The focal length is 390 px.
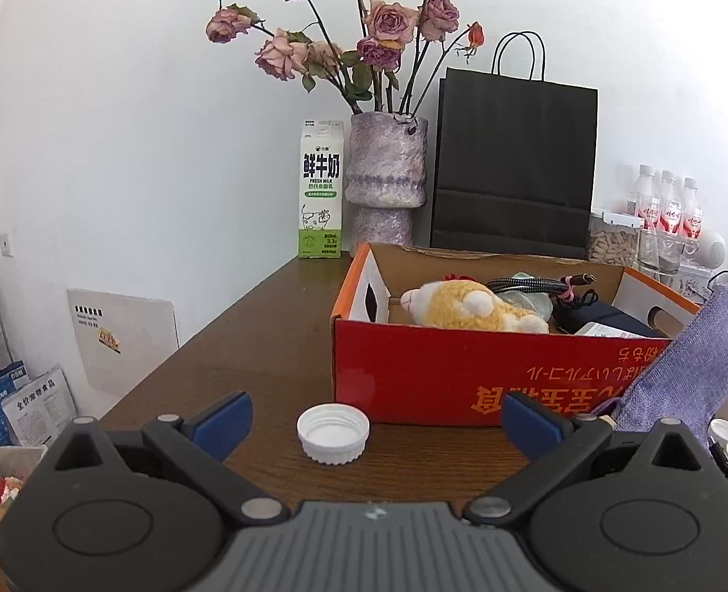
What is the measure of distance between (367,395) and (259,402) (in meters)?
0.082

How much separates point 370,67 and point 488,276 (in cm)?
35.9

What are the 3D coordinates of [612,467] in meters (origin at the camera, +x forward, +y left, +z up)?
(0.078, -0.063, -0.044)

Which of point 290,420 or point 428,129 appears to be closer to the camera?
point 290,420

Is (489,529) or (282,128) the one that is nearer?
(489,529)

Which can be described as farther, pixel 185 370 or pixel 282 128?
pixel 282 128

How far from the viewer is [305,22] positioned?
2.046ft

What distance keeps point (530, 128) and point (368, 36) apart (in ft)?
0.945

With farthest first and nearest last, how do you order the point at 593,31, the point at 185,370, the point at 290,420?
the point at 593,31, the point at 185,370, the point at 290,420

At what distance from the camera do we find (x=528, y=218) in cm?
57.6

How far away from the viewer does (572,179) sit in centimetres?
53.9

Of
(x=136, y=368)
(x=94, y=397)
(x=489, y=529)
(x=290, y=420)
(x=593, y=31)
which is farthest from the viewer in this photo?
(x=94, y=397)

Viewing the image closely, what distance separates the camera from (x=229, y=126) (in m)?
0.716

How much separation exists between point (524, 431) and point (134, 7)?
111.6 centimetres

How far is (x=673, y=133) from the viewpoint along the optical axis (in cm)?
56.4

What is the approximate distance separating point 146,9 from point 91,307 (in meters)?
0.810

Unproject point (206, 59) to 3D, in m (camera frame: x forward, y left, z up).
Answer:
(0.675, 0.340, 0.501)

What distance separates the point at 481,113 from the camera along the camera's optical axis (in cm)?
54.9

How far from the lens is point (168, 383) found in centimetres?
27.7

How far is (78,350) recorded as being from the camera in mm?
995

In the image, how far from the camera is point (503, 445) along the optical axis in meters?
0.224

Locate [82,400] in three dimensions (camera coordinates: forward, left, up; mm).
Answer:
(1071, 984, -360)

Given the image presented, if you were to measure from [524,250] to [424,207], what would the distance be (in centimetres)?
19.2
